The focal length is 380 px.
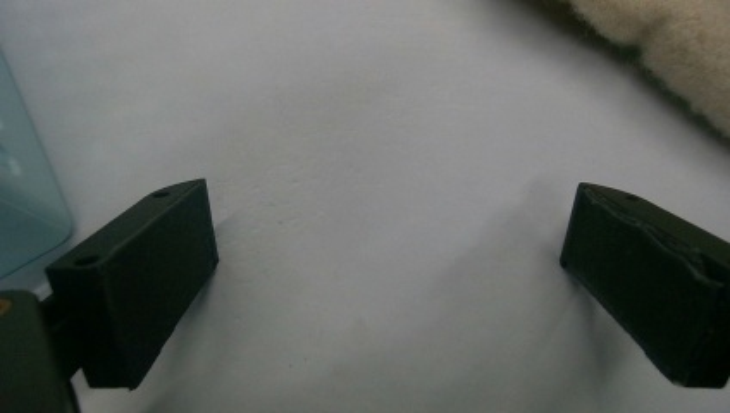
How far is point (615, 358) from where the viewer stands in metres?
0.09

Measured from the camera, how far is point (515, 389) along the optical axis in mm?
86

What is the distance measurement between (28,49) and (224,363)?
12.5 centimetres

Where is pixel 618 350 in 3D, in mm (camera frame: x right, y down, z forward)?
(62, 35, 91)

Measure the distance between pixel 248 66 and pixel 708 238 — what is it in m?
0.13

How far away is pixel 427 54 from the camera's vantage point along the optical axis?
0.13 metres

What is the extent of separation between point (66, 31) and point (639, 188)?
19.3 centimetres

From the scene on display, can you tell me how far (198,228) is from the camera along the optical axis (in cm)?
8.2

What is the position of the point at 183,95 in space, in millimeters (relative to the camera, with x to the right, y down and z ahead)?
(-58, -35, 118)

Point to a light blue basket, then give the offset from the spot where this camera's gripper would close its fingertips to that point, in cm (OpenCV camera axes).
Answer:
(21,207), offset (-8.0, 0.5, -2.7)

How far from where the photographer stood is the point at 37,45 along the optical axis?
0.12 meters

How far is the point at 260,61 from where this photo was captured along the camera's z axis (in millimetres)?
125

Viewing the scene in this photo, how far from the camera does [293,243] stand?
99 mm

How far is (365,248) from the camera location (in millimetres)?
99

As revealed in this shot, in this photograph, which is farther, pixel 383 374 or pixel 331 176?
pixel 331 176

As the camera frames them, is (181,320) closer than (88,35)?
Yes

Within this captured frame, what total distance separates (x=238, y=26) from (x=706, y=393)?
166 millimetres
